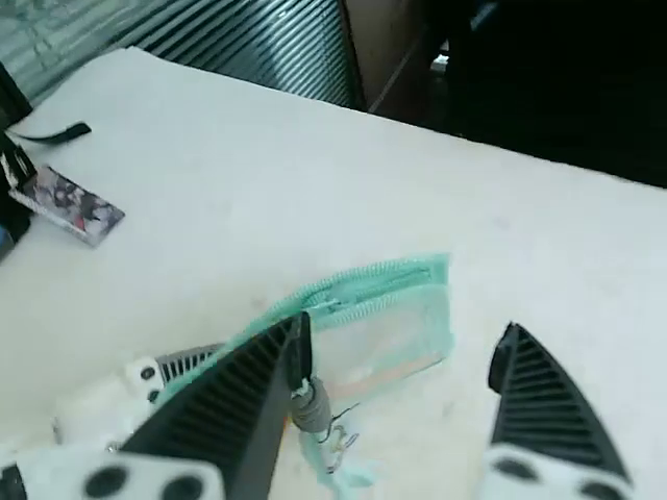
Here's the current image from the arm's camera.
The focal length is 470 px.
2 cm: is the small printed card wider than that?
A: No
B: Yes
B: Yes

Let me know the length of the small printed card.
A: 41.8 cm
B: 20.1 cm
C: 4.6 cm
D: 9.6 cm
D: 9.6 cm

Does the black strip or the small printed card sit farther from the camera?
A: the small printed card
B: the black strip
B: the black strip

How far is the black strip at x=75, y=131 located from the small printed card at x=68, y=203?
A: 8.0 cm
B: 16.6 cm
C: 1.9 cm
D: 3.9 cm
B: 16.6 cm

